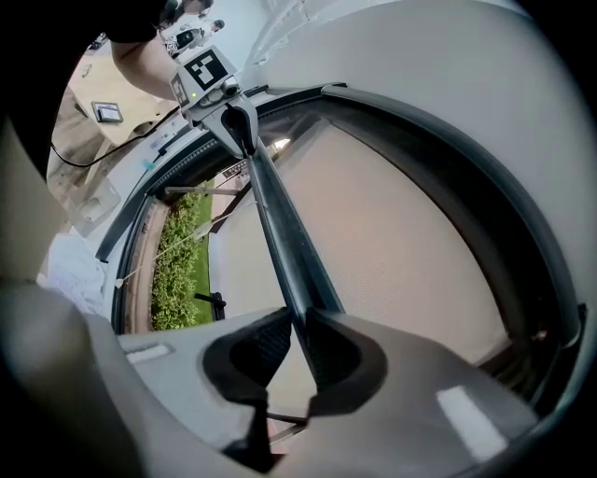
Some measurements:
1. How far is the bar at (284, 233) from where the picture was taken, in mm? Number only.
142
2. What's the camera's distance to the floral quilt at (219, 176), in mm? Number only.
no floral quilt in this image
